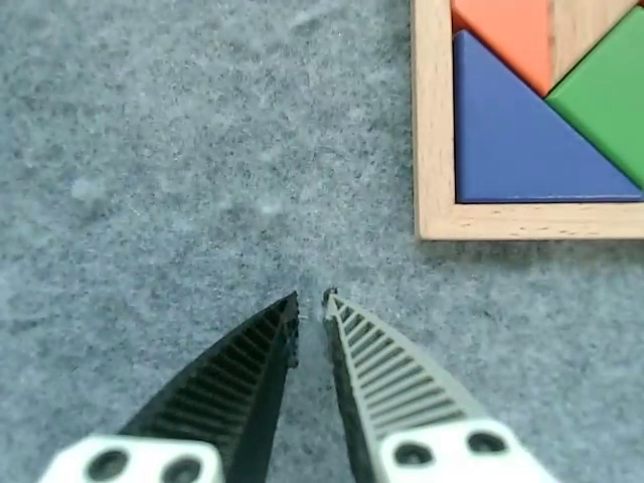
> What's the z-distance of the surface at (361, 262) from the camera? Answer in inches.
The depth is 5.1 inches.
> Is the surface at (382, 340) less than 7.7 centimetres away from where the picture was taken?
no
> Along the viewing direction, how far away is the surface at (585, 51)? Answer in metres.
The camera is 0.118 metres from the surface at (585, 51).
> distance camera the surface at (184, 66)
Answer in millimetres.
Looks like 134 millimetres.
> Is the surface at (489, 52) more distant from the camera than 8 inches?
no
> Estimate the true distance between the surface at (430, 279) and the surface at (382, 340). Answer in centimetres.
The distance is about 3.1 centimetres.
